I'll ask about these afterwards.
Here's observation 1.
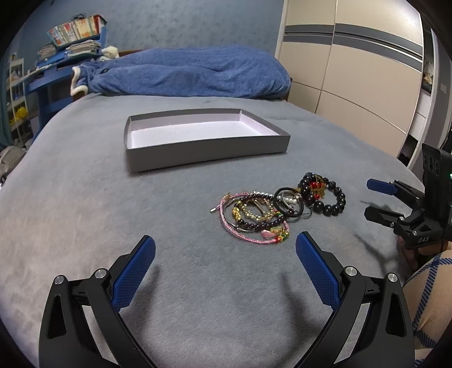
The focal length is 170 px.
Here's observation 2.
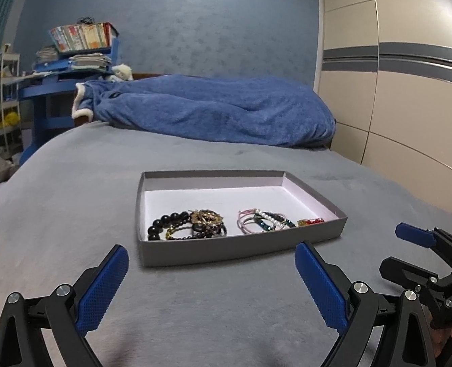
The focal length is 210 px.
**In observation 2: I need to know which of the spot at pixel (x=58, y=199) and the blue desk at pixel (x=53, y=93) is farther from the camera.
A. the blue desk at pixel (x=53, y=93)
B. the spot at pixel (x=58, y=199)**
A. the blue desk at pixel (x=53, y=93)

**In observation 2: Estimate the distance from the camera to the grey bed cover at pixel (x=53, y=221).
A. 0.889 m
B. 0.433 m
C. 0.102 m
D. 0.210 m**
D. 0.210 m

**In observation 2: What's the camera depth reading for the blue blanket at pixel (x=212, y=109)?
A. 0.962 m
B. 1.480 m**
A. 0.962 m

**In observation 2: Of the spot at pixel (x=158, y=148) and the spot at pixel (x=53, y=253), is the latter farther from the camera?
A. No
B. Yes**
A. No

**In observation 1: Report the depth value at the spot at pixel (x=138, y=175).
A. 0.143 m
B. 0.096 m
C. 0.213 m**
C. 0.213 m

